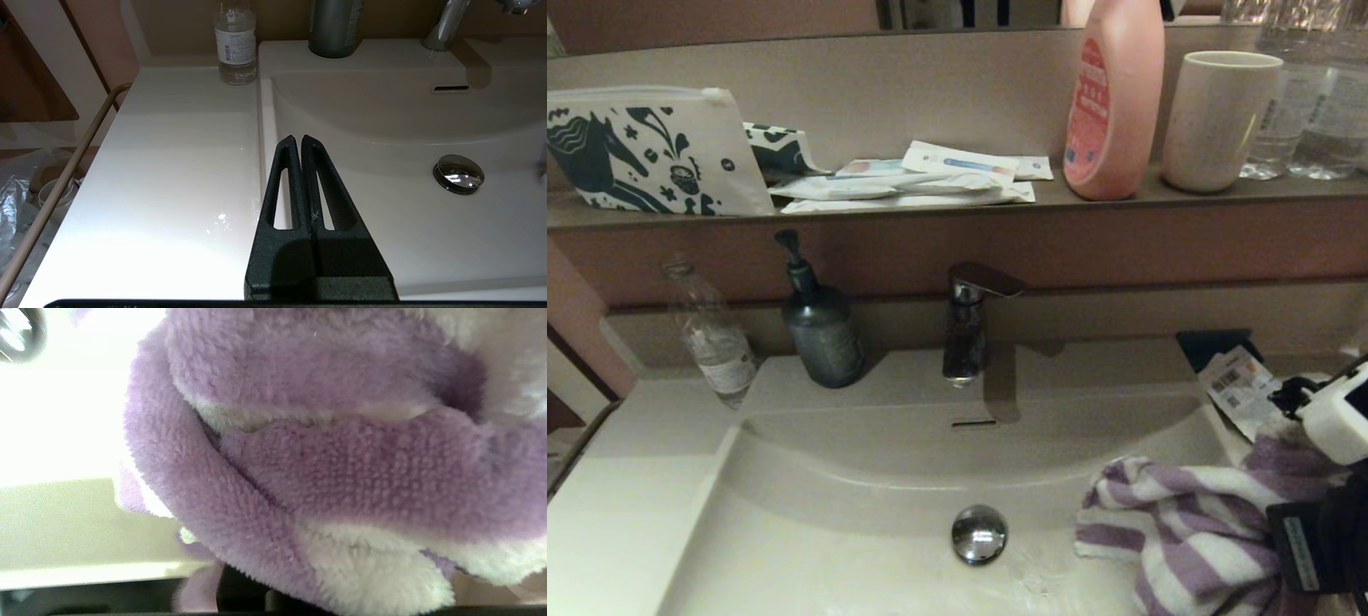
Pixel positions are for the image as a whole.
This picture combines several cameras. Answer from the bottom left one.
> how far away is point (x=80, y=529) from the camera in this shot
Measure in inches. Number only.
10.0
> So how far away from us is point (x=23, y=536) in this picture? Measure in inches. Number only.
10.0
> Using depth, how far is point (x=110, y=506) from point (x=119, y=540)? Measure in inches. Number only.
1.9
